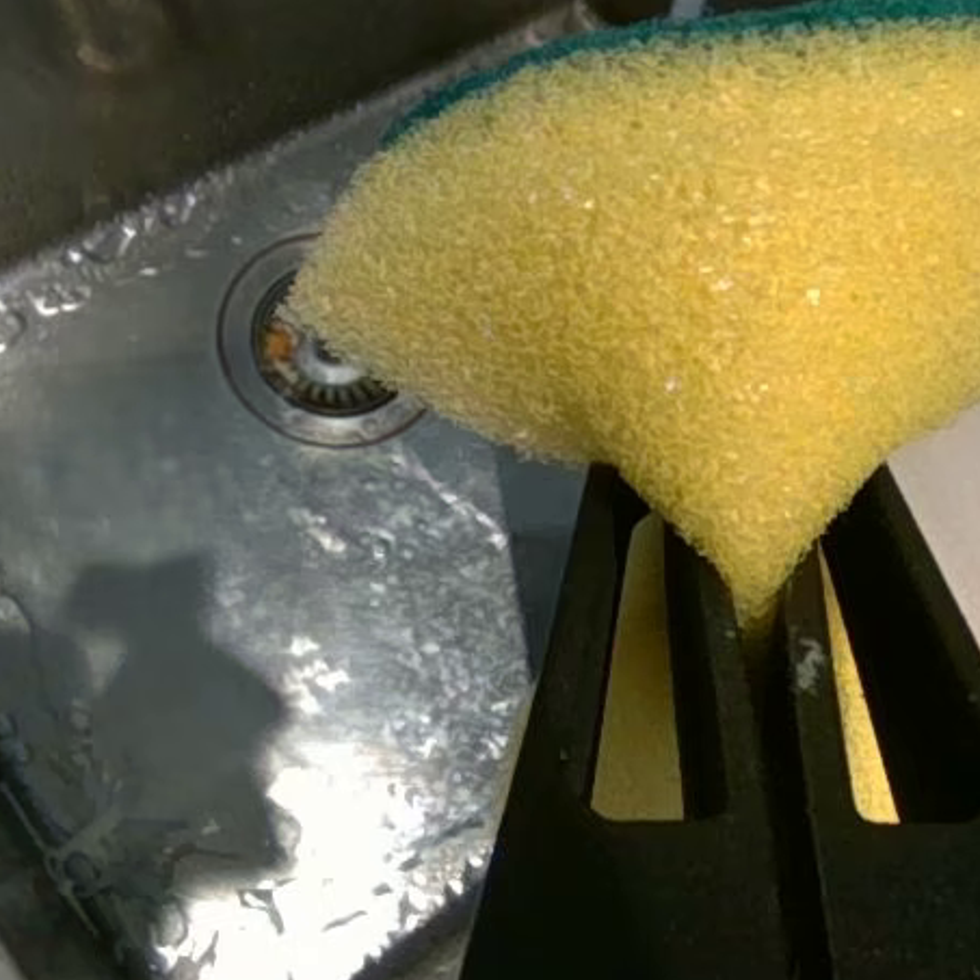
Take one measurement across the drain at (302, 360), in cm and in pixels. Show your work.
Physical size ≈ 10.5 cm
Edges: (242, 268), (357, 444)
Size in pixels = sqrt((357 - 242)^2 + (444 - 268)^2) = 210 px
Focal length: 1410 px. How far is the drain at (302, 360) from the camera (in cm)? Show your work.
Depth = focal length * physical size / size in pixels = 1410 * 10.5 / 210 = 70.5 cm
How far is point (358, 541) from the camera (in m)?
0.650
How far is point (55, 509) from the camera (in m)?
0.619
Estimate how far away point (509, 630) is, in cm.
66.1
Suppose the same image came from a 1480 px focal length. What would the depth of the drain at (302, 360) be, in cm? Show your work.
Depth = focal length * physical size / size in pixels = 1480 * 10.5 / 210 = 74.0 cm
